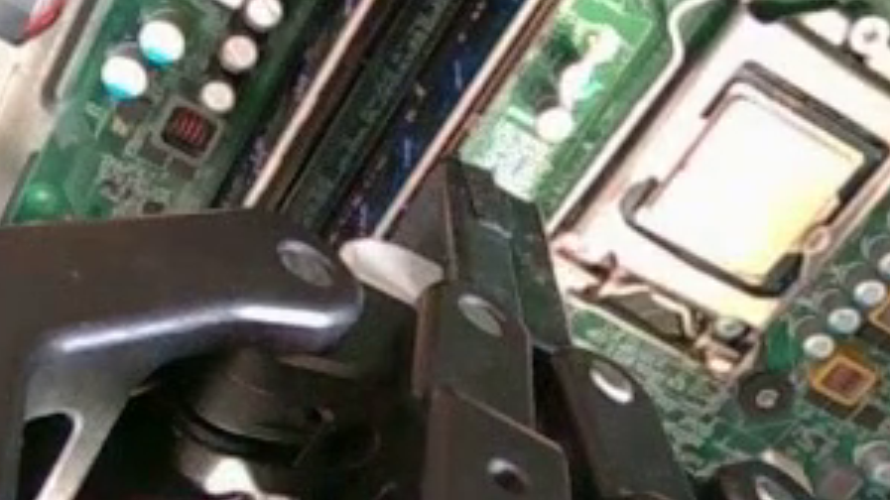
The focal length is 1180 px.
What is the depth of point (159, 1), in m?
0.21
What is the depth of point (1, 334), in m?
0.09
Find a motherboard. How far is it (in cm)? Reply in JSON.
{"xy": [885, 16], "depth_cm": 20.9}
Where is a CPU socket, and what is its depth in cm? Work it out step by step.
Position in the image: (748, 165)
Endpoints: (616, 314), (846, 53)
Size in the image = √((846 - 616)² + (314 - 53)²) = 348 px
Physical size ≈ 6.6 cm
Distance from the camera = focal length × physical size / size in the image = 1180 × 6.6 / 348 = 22.4 cm
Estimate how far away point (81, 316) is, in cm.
9.4
